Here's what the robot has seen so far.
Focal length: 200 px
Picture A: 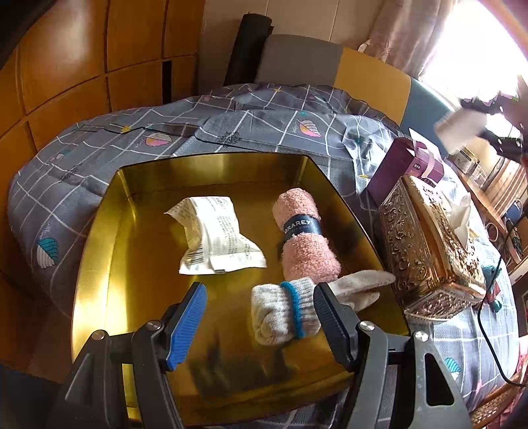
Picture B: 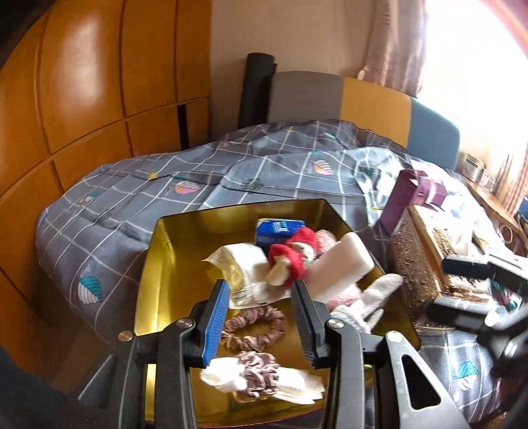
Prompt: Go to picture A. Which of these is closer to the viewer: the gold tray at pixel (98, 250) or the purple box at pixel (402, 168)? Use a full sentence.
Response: The gold tray at pixel (98, 250) and the purple box at pixel (402, 168) differ in depth, and the closer of them is the gold tray.

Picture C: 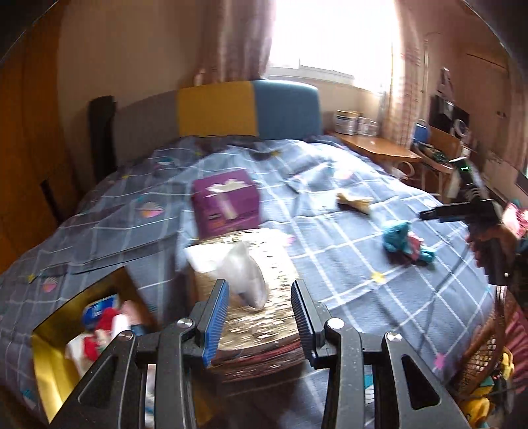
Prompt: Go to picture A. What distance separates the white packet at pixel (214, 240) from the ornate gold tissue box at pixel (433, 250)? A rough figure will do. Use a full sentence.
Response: Going straight from the white packet at pixel (214, 240) to the ornate gold tissue box at pixel (433, 250) covers 21 cm.

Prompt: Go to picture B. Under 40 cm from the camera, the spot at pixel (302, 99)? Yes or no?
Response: no

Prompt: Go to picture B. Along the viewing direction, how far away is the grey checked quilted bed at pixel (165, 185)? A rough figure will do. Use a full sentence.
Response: The grey checked quilted bed at pixel (165, 185) appears at a camera distance of 47 cm.

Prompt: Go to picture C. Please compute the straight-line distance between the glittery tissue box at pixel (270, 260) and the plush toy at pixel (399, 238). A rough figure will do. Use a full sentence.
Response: In the real scene, the glittery tissue box at pixel (270, 260) and the plush toy at pixel (399, 238) are separated by 31 cm, point to point.

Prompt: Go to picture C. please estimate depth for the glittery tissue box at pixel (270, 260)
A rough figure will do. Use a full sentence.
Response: The estimated depth of the glittery tissue box at pixel (270, 260) from the camera is 23 cm.

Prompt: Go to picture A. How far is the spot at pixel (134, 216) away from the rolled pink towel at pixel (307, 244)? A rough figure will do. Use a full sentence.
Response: In the real scene, the spot at pixel (134, 216) and the rolled pink towel at pixel (307, 244) are separated by 22 cm, point to point.

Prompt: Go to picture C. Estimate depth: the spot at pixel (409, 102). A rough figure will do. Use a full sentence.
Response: From the lens, the spot at pixel (409, 102) is about 102 cm away.

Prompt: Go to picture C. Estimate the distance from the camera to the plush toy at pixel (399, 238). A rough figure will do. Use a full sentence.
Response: The plush toy at pixel (399, 238) lies at roughly 35 cm from the camera.

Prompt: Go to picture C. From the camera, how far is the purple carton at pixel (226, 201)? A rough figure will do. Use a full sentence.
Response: Seen from the camera, the purple carton at pixel (226, 201) lies at a depth of 29 cm.

